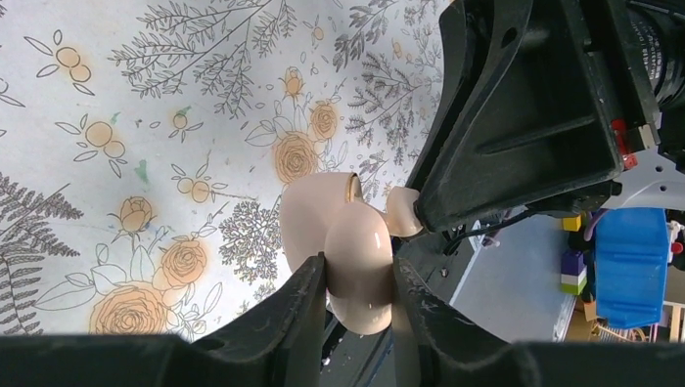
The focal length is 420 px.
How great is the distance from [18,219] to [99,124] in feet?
0.186

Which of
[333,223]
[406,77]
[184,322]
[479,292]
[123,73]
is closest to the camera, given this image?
[333,223]

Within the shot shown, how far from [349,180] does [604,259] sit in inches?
31.89

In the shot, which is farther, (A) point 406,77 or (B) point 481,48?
(A) point 406,77

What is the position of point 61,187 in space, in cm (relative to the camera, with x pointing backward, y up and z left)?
(-20.5, 0.3, 13.3)

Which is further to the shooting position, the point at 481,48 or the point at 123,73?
the point at 123,73

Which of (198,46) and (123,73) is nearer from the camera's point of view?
(123,73)

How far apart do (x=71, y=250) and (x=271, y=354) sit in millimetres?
185

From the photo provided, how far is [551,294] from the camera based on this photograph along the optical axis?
2.498 feet

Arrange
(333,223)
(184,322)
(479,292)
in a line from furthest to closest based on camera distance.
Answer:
(479,292) → (184,322) → (333,223)

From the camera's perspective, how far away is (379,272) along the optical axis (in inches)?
5.22

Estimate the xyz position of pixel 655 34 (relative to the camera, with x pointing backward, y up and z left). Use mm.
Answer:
(-181, 70, -139)

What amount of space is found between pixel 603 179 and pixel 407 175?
0.848 ft

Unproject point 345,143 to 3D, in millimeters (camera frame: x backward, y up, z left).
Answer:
(-346, 41, -3)

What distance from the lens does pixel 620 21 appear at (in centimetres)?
16.0

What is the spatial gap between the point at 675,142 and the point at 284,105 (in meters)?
0.245

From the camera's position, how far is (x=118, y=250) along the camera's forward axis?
22.3 cm

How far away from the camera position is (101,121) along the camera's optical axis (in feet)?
0.712

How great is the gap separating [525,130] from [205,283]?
0.200 m

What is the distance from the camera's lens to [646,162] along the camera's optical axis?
1.231 ft

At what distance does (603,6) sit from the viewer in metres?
0.161

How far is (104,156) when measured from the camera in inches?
8.58

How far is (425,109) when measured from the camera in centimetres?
43.0
